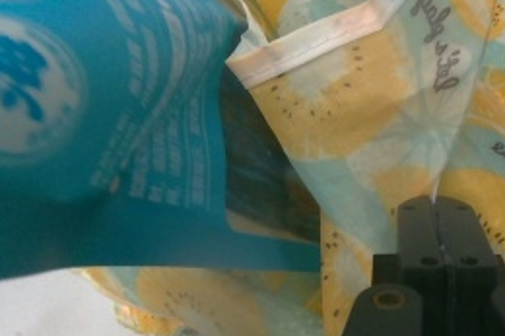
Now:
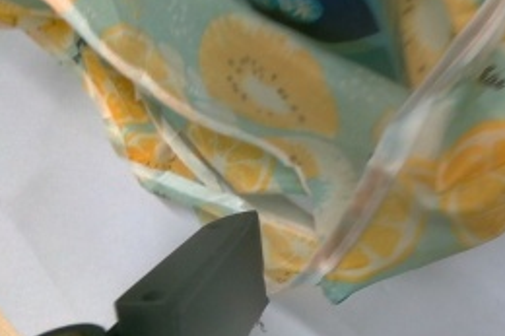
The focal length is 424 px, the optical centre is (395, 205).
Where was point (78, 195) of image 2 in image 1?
[85, 330]
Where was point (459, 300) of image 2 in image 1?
out of view
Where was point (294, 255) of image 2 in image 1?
out of view
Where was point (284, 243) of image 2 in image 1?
out of view
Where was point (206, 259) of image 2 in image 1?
on the gripper
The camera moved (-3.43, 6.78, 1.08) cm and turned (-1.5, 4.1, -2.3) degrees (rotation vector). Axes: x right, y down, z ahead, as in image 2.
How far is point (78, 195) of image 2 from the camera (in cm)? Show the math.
Match in image 1: (85, 330)
Lens distortion: small
With the camera's turn undone = (85, 330) rotated by (1.5, -4.1, 2.3) degrees = (33, 311)
Shift in y = 311 - 195 = 116 px
Pixels from centre = 311 - 205 = 106 px
Depth = (focal length * move down - pixels from centre * move ahead) / shift = (424 * 6.78 - 106 * 1.08) / 116 = (2874.72 - 114.48) / 116 = 2760.24 / 116 = 23.8 cm
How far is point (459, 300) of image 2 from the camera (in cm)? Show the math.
Match in image 1: out of view, so can't triangulate
Estimated depth ≈ 20.1 cm
